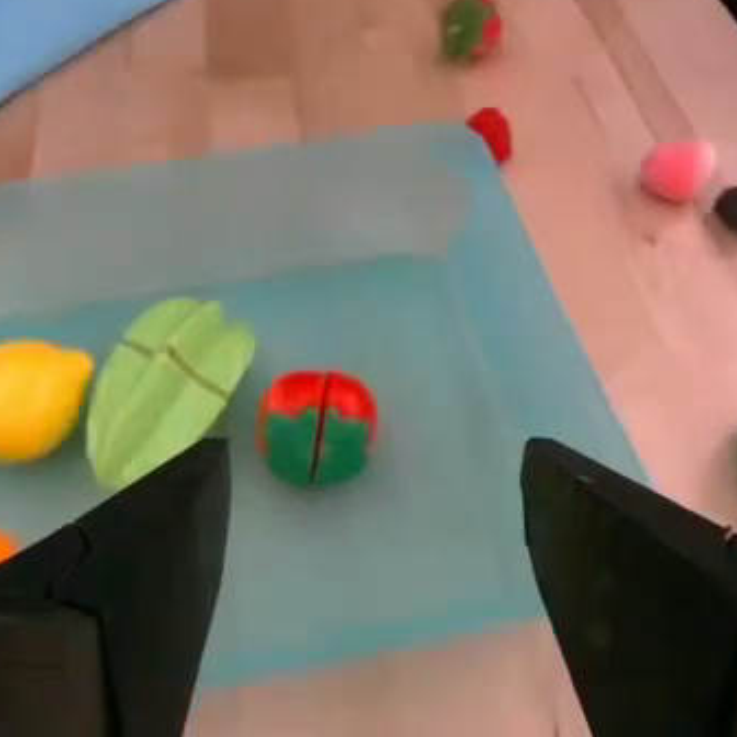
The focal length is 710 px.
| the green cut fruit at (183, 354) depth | 26 cm |
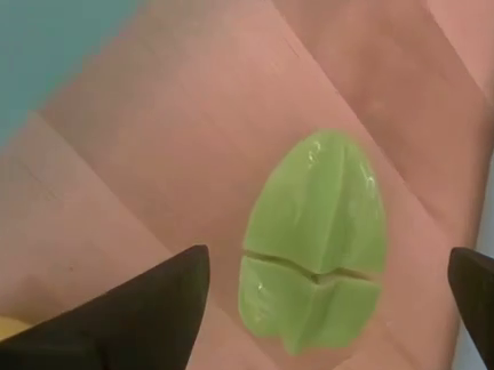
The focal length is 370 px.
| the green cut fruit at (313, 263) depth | 12 cm |
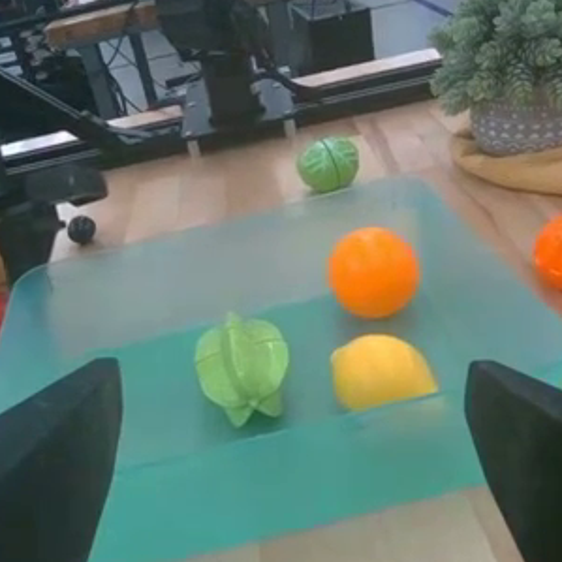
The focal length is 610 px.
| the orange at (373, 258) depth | 35 cm |
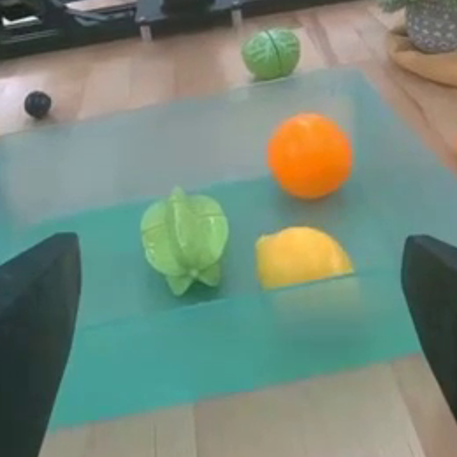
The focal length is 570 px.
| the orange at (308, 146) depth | 35 cm |
